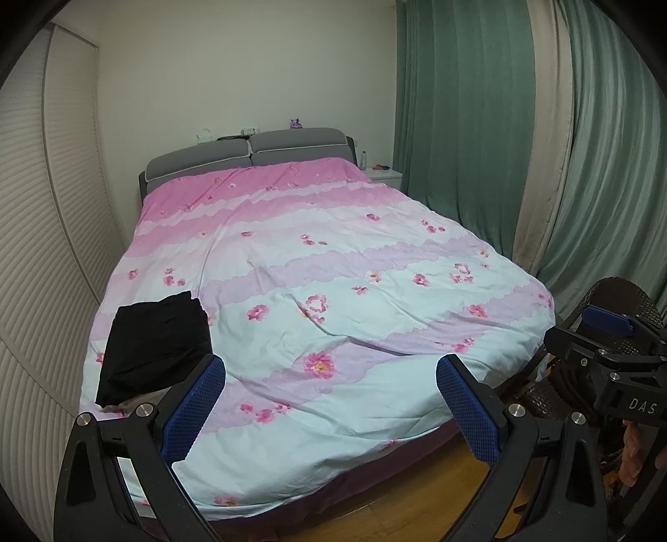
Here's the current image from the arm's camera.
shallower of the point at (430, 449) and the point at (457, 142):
the point at (430, 449)
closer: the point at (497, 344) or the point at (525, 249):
the point at (497, 344)
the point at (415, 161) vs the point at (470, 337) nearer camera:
the point at (470, 337)
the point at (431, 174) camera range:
2.0 m
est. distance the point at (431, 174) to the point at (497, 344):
1.9 m
